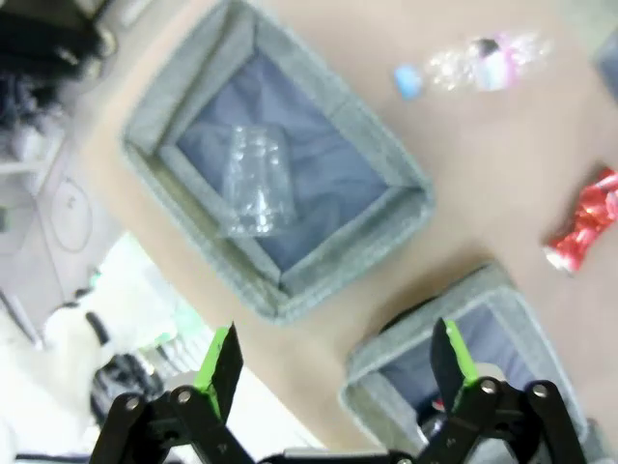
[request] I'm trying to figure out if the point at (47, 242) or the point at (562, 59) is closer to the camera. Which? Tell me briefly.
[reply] The point at (562, 59), I think.
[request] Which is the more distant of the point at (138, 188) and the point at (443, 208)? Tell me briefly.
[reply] The point at (138, 188).
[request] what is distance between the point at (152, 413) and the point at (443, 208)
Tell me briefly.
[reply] About 341 millimeters, straight-line.
